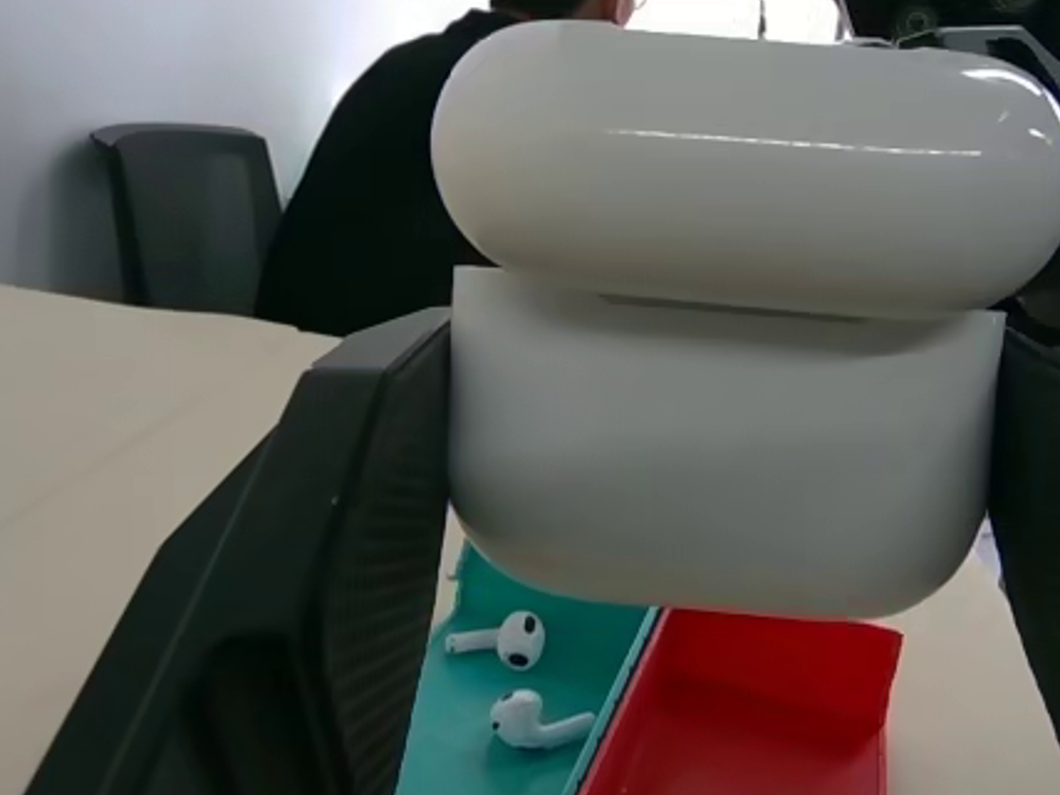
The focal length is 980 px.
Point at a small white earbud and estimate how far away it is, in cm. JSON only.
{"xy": [518, 637], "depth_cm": 36.4}
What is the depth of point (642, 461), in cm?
8.7
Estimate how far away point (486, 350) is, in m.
0.090
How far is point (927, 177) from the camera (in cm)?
7.8
